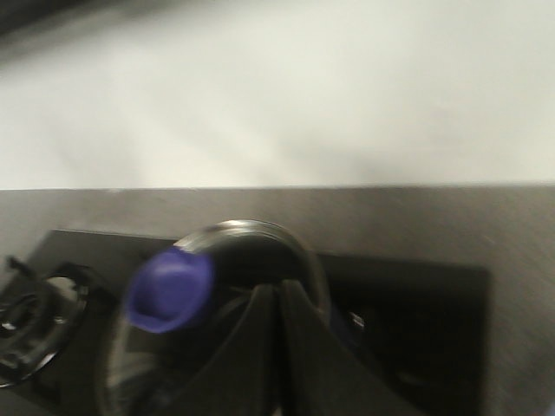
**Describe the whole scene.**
A dark, flat surface sits on a grey-brown counter in front of a pale wall. On it are a shiny metal-rimmed round item with a rounded blue thing in its outline, and another dark and shiny metal item at the left. Dark gripper parts reach in from the bottom, and the view is dim and blurry.

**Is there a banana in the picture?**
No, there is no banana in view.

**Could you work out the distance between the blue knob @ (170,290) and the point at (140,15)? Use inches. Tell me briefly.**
About 12 in, straight-line.

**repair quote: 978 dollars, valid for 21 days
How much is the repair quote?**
978 dollars

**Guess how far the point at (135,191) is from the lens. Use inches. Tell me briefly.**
Roughly 30 in.

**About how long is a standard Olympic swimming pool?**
A standard Olympic swimming pool is 50 metres long.

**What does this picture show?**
It shows a blurry close view of a dark surface on a counter, with shiny round metal-edged items and a blue rounded object on it.

